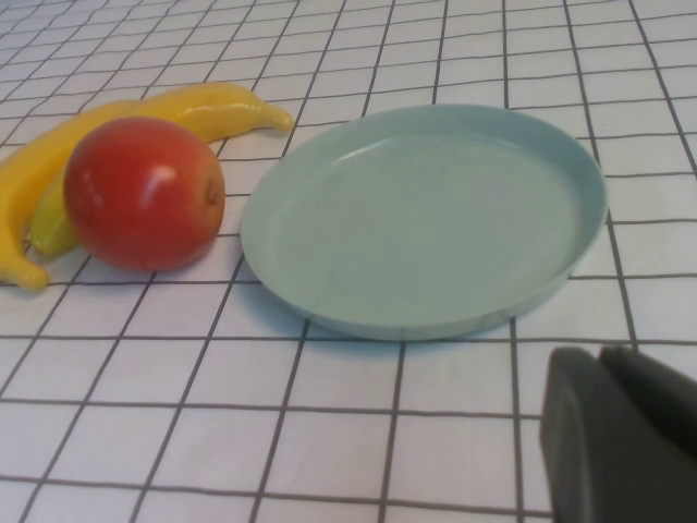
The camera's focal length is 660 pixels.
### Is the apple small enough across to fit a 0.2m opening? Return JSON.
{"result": true}

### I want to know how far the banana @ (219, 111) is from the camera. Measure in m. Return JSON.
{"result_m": 0.449}

